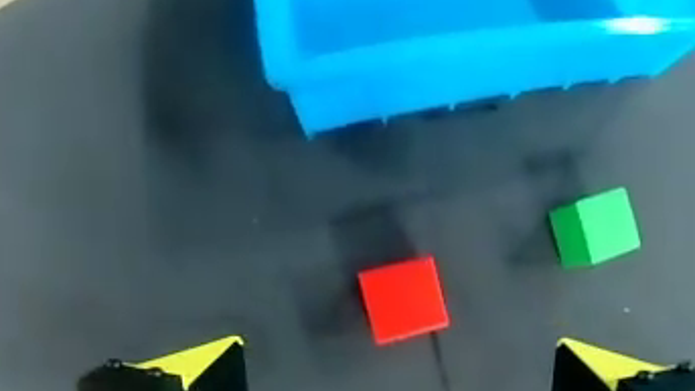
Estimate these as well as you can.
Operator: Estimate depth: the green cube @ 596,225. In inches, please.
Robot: about 6.9 inches
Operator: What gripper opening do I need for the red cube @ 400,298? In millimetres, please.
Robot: about 31 millimetres
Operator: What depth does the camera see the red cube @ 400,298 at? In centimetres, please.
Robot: about 16.3 centimetres
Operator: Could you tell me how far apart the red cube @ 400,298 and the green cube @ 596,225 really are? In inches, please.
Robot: about 3.6 inches
